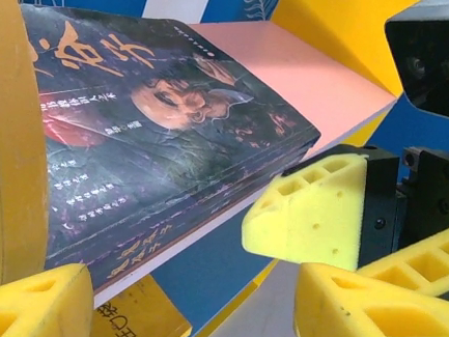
[request] Is the yellow book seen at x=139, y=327 inside a full-height crop that spans from the image's left edge to the gripper?
[reply] Yes.
[request] If this photo were cropped to just its left half, would most of the yellow book survive the crop?
[reply] Yes.
